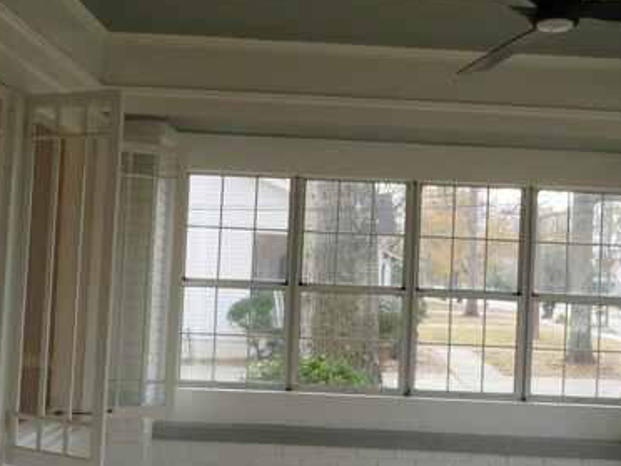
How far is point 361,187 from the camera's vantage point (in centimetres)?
458

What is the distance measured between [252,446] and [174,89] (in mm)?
2292

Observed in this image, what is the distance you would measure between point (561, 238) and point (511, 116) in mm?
986

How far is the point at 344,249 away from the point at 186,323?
3.86 feet

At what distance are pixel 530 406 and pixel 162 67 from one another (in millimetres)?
3158

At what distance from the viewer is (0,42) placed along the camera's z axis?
3002 mm

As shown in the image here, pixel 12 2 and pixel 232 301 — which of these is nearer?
pixel 12 2

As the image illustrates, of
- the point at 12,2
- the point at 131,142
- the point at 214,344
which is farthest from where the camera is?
the point at 214,344

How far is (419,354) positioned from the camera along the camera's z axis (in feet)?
14.7

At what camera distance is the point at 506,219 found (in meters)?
4.50

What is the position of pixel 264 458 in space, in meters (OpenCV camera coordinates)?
(-0.29, 1.46, 4.33)

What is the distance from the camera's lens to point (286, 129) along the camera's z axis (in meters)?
4.30

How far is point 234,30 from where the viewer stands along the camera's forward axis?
3.93 metres

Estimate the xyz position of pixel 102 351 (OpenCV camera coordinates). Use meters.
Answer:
(-0.94, 0.54, 3.10)

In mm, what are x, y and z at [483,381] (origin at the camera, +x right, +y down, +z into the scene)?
(1166, 1001, 4435)

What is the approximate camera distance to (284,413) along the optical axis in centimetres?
440

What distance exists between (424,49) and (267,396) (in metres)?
2.40

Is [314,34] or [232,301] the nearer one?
[314,34]

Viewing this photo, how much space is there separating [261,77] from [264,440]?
2.27m

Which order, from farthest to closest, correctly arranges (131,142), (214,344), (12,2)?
1. (214,344)
2. (131,142)
3. (12,2)

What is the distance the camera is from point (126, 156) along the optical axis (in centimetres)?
426

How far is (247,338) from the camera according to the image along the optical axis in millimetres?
4554
